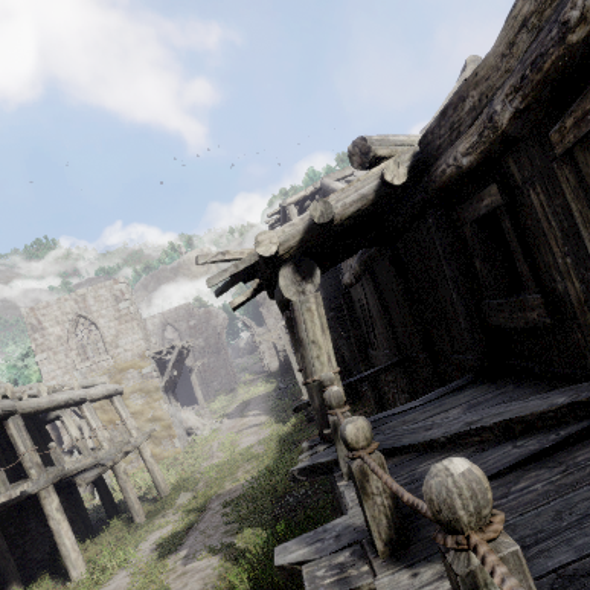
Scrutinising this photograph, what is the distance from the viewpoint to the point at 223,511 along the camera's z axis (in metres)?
13.2

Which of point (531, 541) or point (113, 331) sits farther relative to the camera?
point (113, 331)

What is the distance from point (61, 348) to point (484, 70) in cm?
2985

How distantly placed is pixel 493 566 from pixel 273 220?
26.7 meters

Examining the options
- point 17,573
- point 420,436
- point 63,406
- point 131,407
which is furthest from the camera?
point 131,407

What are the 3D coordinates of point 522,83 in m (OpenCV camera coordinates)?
(1.71, -1.59, 3.62)

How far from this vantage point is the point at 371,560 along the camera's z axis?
2.73 m

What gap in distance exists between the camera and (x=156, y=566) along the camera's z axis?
10.8 metres

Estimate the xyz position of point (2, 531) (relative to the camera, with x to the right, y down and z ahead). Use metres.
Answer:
(-8.37, 6.78, 14.19)

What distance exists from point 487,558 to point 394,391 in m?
12.3

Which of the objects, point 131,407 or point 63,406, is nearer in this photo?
point 63,406

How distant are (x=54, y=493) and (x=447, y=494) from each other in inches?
567

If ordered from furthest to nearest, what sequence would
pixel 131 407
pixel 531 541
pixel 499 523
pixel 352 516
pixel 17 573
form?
1. pixel 131 407
2. pixel 17 573
3. pixel 352 516
4. pixel 531 541
5. pixel 499 523

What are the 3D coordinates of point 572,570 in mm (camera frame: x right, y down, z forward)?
(1144, 1135, 1965)

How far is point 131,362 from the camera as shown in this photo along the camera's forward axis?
29490 millimetres

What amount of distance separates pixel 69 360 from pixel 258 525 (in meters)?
22.4

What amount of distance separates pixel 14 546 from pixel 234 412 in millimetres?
22803

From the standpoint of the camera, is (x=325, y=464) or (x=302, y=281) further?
(x=302, y=281)

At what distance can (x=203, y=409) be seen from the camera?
36.4 metres

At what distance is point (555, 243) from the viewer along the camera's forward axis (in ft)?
13.3

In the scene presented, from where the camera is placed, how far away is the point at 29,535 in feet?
49.4

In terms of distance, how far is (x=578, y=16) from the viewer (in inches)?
114

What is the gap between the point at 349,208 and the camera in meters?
6.26
